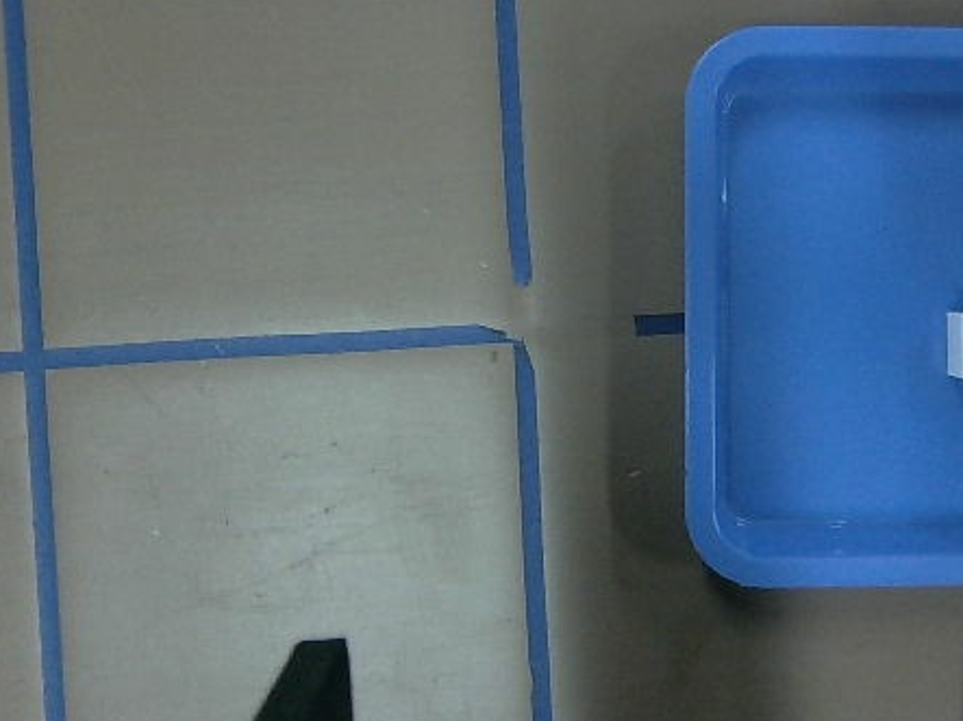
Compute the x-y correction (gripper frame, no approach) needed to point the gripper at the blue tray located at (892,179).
13.9 cm to the right; 7.2 cm up
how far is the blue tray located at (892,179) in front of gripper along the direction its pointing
35.9 cm
